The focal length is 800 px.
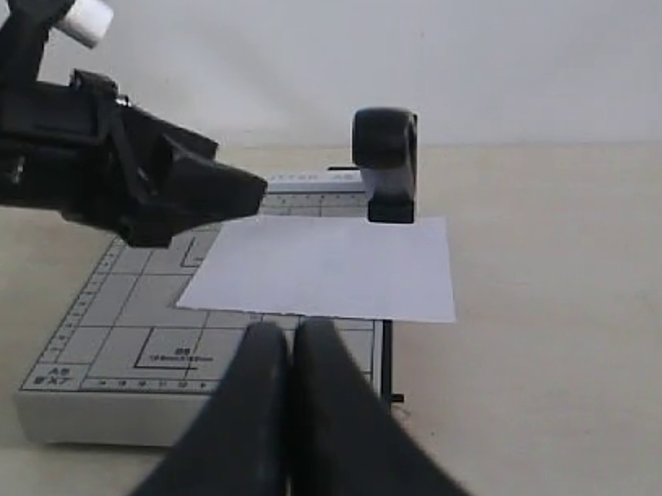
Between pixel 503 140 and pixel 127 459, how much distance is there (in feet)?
1.387

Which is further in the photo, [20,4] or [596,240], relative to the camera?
[596,240]

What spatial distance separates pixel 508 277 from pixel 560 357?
0.078 metres

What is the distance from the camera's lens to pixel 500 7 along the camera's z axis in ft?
2.041

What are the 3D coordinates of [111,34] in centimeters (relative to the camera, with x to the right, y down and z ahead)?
(-18.9, -18.3, 66.5)

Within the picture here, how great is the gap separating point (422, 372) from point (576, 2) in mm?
339

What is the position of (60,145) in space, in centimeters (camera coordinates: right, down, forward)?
(-11.8, -4.5, 34.4)

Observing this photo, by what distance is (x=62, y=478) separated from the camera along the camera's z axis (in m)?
0.391

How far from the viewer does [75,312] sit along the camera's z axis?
0.442 metres

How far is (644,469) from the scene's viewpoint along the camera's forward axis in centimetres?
38.2

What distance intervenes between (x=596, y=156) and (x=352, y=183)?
23.0cm

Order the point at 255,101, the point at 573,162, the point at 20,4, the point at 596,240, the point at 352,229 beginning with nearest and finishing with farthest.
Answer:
the point at 20,4, the point at 352,229, the point at 596,240, the point at 573,162, the point at 255,101

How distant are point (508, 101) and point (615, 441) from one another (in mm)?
341

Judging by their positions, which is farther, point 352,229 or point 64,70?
point 64,70

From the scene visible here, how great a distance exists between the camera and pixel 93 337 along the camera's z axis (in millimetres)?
421

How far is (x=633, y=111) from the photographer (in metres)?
0.658

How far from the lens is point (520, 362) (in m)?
0.446

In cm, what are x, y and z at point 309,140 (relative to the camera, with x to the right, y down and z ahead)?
(-1.9, -9.5, 70.2)

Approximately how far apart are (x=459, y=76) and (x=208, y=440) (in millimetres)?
605

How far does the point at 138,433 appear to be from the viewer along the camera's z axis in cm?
39.4

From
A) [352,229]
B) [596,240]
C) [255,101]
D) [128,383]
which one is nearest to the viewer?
[128,383]

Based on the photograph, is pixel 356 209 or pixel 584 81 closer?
pixel 356 209

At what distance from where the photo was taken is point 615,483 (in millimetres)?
375
